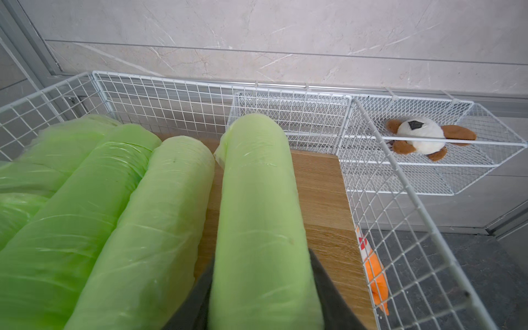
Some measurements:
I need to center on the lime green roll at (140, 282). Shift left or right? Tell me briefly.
Horizontally, the lime green roll at (140, 282) is offset from the gripper to the left.

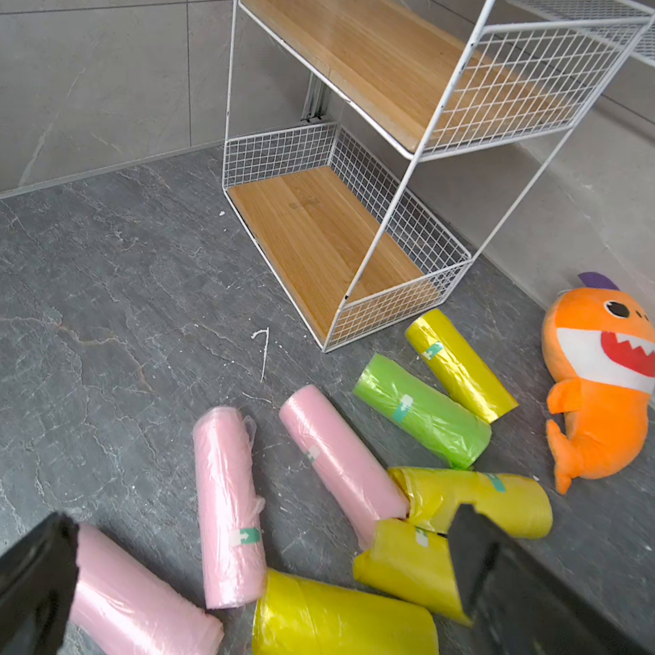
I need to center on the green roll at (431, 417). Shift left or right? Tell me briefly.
Horizontally, the green roll at (431, 417) is offset from the gripper to the right.

